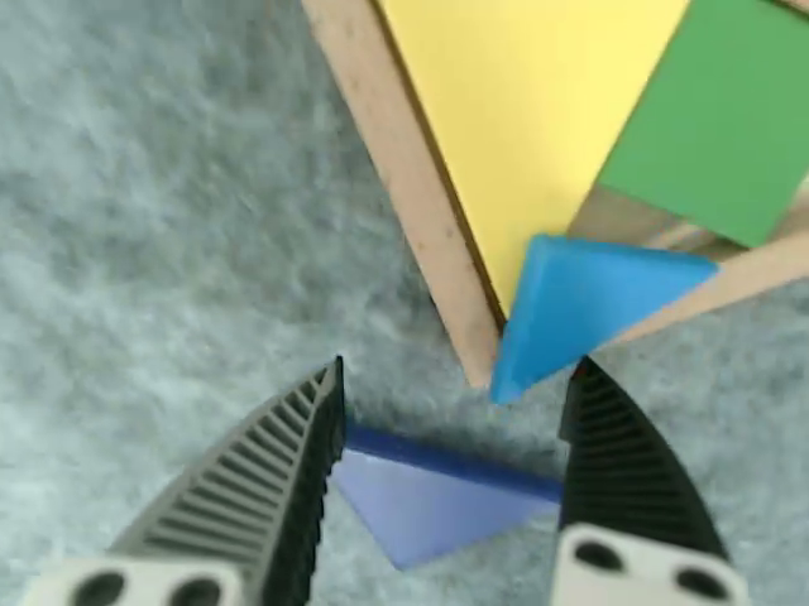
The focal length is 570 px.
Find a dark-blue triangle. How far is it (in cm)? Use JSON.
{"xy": [424, 499], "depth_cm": 12.9}
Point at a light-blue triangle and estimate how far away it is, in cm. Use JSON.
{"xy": [574, 311], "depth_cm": 9.7}
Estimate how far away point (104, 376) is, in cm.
12.6
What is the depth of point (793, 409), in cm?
13.1
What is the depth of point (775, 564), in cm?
15.2
